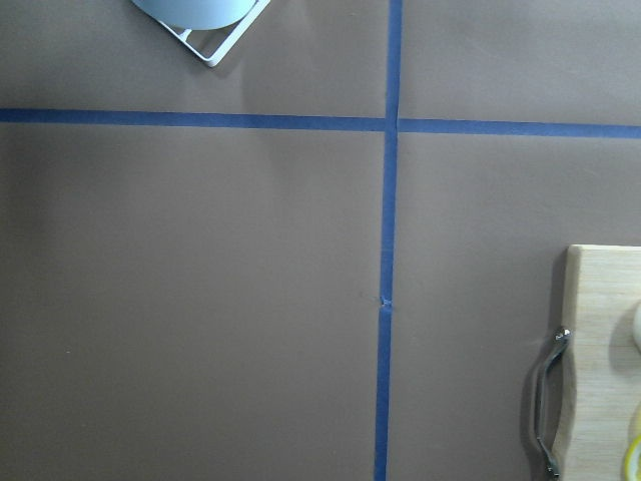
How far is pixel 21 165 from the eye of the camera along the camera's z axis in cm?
33.6

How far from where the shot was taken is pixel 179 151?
13.38 inches

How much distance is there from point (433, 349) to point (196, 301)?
182 millimetres

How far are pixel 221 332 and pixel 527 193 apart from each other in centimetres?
25.2

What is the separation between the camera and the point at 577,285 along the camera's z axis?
0.34 metres

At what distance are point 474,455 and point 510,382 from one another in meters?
0.06

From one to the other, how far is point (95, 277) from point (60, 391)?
0.295 ft

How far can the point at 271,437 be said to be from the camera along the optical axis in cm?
35.4

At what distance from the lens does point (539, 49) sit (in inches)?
13.61

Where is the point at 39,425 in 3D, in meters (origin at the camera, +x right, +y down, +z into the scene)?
(-0.210, 0.136, 0.346)

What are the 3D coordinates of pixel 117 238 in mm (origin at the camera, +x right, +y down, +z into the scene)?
(-149, -3, 341)

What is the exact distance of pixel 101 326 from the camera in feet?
1.13

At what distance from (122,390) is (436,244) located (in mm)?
259

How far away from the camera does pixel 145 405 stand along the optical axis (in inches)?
13.73

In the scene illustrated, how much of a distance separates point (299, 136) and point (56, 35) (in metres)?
0.19

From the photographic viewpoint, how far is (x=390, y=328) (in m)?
0.35

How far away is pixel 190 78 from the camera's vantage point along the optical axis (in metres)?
0.34

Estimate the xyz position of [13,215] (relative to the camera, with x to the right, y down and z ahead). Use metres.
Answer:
(-0.224, -0.020, 0.338)
